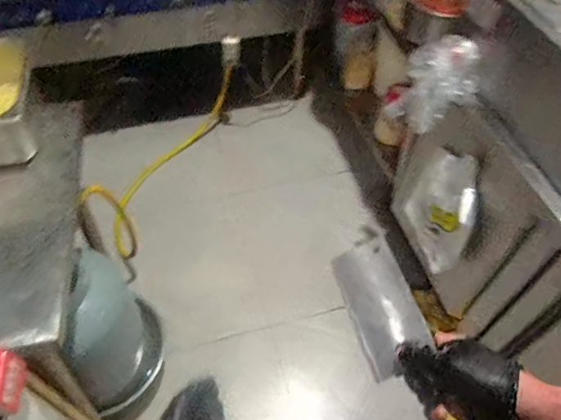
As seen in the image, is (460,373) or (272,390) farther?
(272,390)

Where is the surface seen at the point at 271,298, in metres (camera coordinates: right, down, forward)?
(-0.031, 0.316, 1.669)

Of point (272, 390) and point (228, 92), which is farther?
point (228, 92)

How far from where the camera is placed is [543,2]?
982 millimetres

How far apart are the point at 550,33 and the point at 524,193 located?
0.324m

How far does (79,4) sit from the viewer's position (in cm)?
157.1

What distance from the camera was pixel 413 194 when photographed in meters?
1.451

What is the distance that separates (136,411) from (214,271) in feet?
1.708

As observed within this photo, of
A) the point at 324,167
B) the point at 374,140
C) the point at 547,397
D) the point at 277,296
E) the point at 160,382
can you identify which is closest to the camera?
the point at 547,397

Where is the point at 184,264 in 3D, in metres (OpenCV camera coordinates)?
(-0.341, 0.193, 1.659)

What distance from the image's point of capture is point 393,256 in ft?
5.609

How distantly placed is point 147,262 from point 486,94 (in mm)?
1169

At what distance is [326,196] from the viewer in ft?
6.070

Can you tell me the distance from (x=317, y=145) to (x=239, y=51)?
0.592 m

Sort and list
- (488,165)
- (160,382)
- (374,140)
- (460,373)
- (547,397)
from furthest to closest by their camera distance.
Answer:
(374,140)
(160,382)
(488,165)
(460,373)
(547,397)

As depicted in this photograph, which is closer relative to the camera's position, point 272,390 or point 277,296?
point 272,390

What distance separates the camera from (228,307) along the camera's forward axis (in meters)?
1.627

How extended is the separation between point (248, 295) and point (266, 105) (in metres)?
0.895

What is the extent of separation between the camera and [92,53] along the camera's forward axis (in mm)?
1720

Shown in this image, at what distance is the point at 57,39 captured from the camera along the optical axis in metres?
1.620

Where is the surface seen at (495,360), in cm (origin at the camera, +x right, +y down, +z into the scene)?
(21.4, 15.0, 46.5)

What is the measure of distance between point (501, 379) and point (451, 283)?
863 millimetres

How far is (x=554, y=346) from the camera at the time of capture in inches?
36.78
